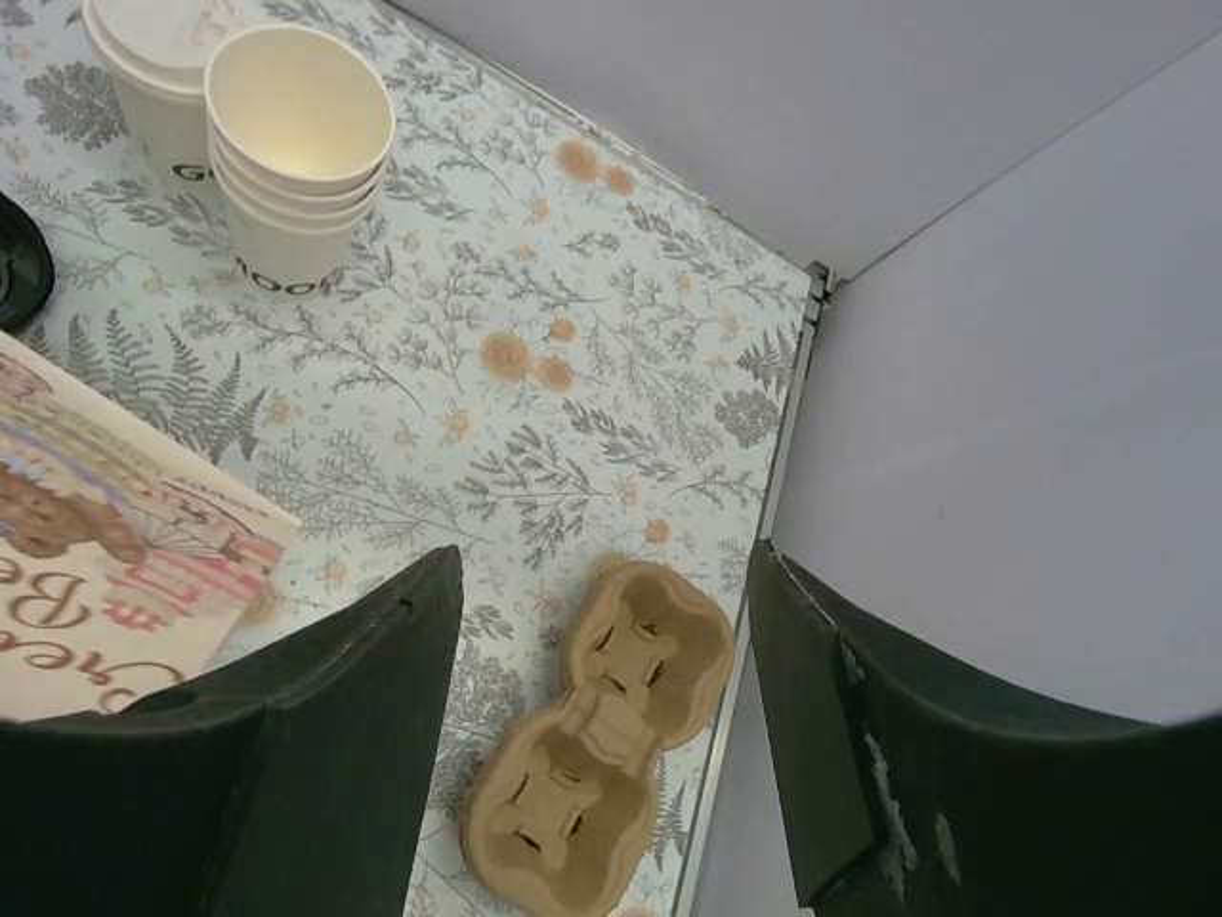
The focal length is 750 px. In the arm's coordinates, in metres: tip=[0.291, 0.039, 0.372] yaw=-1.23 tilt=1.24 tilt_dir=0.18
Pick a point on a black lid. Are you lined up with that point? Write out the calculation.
Black lid: at (27, 268)
Spot straight below the gripper: (354, 671)
Error right in the image ≈ -0.206 m
Error up in the image ≈ 0.212 m
Image right, in the arm's axes = (cos(yaw), sin(yaw)) = (cos(-1.23), sin(-1.23)) = (0.334, -0.942)
Image up, in the arm's axes = (-sin(yaw), cos(yaw)) = (0.942, 0.334)
Move = error right × image right + error up × image up = -0.206 × (0.334, -0.942) + 0.212 × (0.942, 0.334) = (0.131, 0.265) m
New position = tip + move = (0.291, 0.039) + (0.131, 0.265) = (0.422, 0.304) m
Length of the move = √(0.131² + 0.265²) = 0.296 m
Lined up (within 0.02 m)? 0.296 ≥ 0.02, so no
